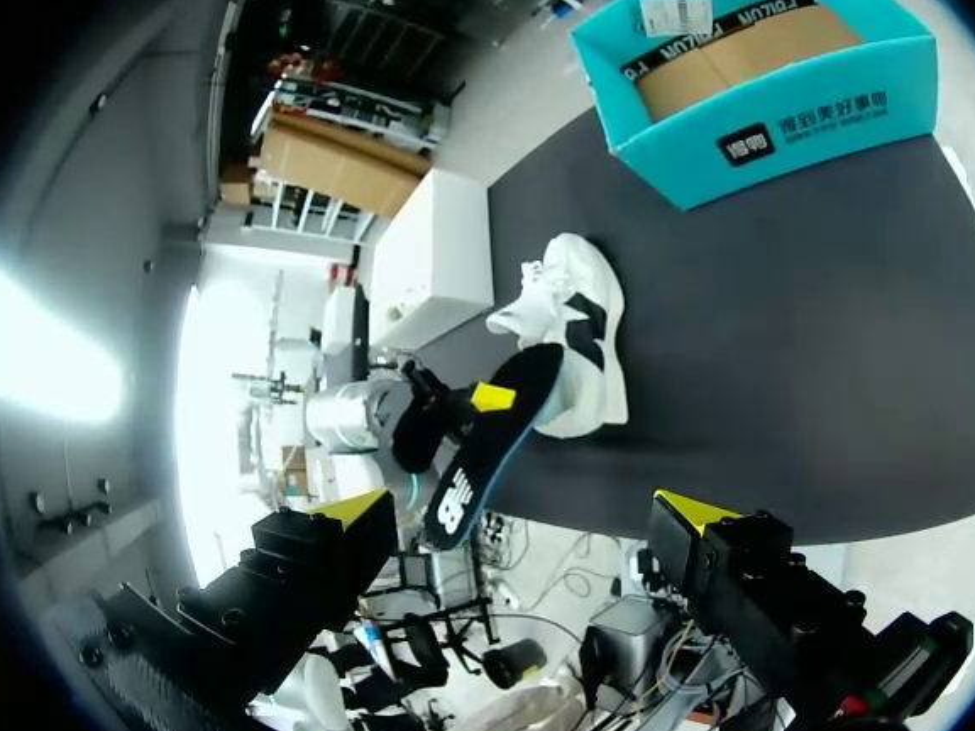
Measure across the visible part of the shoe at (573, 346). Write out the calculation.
Physical span ~ 24.6 cm
Opposite edges: (533, 262), (610, 424)
Span in the image = sqrt((610 - 533)**2 + (424 - 262)**2) = 179 px
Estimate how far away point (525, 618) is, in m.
1.672
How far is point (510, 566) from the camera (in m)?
1.784
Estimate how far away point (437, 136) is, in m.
2.883
